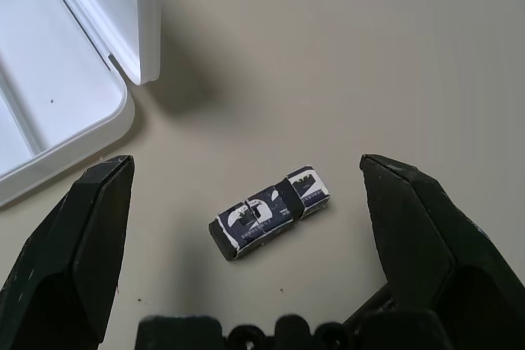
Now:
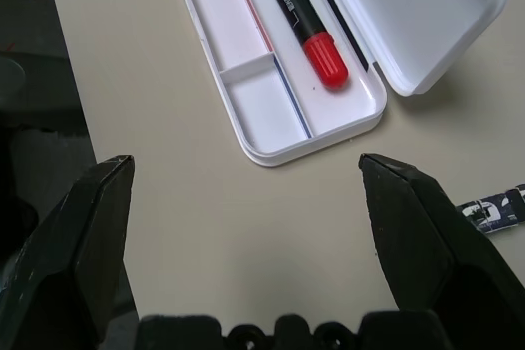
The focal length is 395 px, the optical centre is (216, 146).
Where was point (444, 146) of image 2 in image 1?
[210, 144]
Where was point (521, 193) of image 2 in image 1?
[291, 181]
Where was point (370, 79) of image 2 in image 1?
[111, 75]
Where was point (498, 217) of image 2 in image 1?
[270, 215]
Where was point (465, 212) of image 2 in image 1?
[233, 217]
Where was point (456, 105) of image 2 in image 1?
[219, 96]
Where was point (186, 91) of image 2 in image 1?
out of view
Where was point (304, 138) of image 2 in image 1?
[32, 162]
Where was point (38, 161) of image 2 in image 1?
out of view
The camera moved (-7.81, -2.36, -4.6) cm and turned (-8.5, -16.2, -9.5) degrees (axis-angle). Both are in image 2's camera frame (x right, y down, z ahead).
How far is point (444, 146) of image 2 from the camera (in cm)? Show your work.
Match in image 1: (210, 144)
Lens distortion: small
Without the rotation = (210, 144) rotated by (8.5, 16.2, 9.5) degrees = (330, 92)
Parallax in x = 330 - 444 = -114 px
Pixels from centre = 330 - 216 = 114 px
Depth = (focal length * move right - pixels from centre * move ahead) / parallax = (395 * (-7.81) - 114 * (-4.6)) / (-114) = (-3084.95 - (-524.4)) / (-114) = -2560.55 / (-114) = 22.5 cm
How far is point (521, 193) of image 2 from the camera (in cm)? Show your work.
Match in image 1: (291, 181)
Lens distortion: small
Without the rotation = (291, 181) rotated by (8.5, 16.2, 9.5) degrees = (413, 146)
Parallax in x = 413 - 521 = -108 px
Pixels from centre = 413 - 216 = 197 px
Depth = (focal length * move right - pixels from centre * move ahead) / parallax = (395 * (-7.81) - 197 * (-4.6)) / (-108) = (-3084.95 - (-906.2)) / (-108) = -2178.75 / (-108) = 20.2 cm
